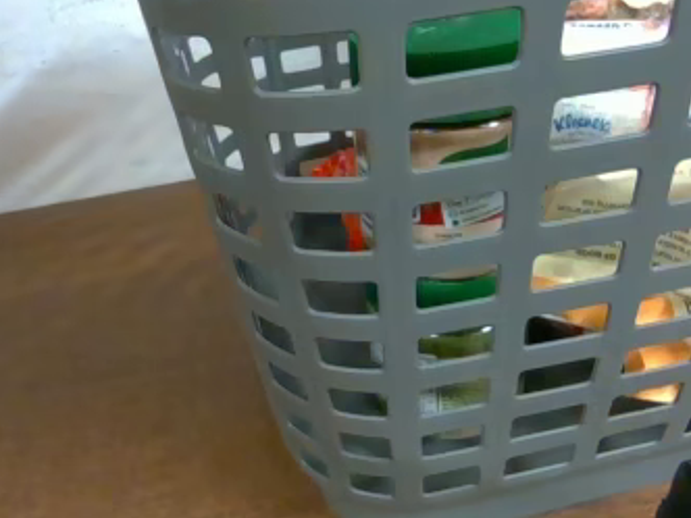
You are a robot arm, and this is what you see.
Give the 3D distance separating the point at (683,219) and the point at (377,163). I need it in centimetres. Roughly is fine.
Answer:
Close to 9 cm.
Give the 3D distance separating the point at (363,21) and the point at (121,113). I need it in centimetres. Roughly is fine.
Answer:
Close to 48 cm.
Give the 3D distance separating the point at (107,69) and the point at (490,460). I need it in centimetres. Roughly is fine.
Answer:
Close to 46 cm.
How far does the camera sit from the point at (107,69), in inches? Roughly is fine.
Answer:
Approximately 22 in.
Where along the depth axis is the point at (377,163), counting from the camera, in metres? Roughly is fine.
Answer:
Somewhere near 0.17 m.
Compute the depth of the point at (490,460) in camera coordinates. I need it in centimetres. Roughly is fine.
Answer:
25 cm from the camera.
